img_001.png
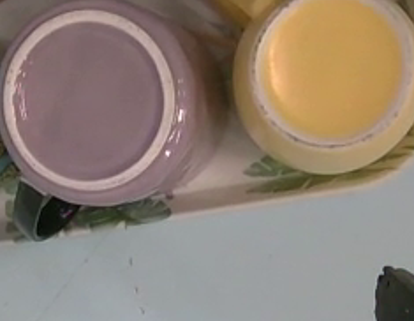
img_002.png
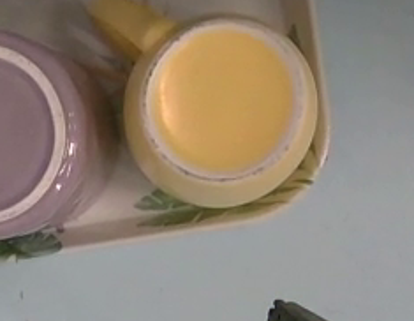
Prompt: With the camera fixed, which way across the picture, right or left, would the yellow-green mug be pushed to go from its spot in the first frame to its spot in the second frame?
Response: left

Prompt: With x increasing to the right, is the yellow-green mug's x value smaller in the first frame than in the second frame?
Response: no

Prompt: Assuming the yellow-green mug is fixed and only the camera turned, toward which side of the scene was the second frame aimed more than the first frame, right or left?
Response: right

